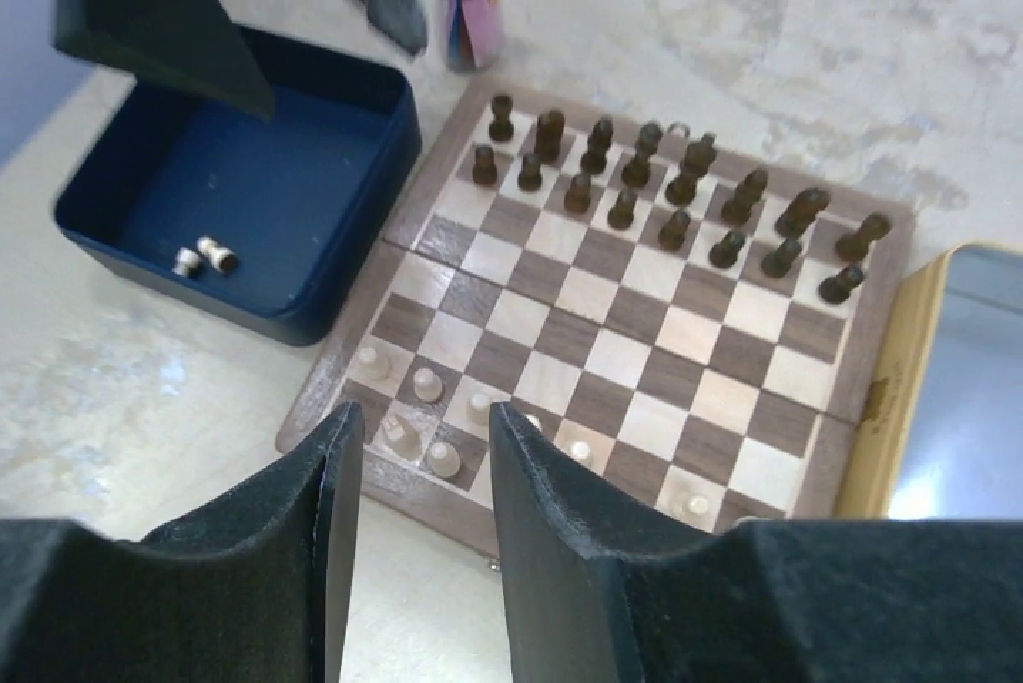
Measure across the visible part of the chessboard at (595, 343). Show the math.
Real size ≈ 28.8 cm
Opposite edges: (369, 258), (850, 439)
Apparent size = √((850 − 369)² + (439 − 258)²) = 514 px
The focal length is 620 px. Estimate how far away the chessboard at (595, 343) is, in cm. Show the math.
Depth = focal length × real size / apparent size = 620 × 28.8 / 514 = 34.7 cm
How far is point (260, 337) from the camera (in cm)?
40.7
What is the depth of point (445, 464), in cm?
34.0
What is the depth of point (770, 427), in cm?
33.1
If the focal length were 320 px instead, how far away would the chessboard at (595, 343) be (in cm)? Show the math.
Depth = focal length × real size / apparent size = 320 × 28.8 / 514 = 17.9 cm
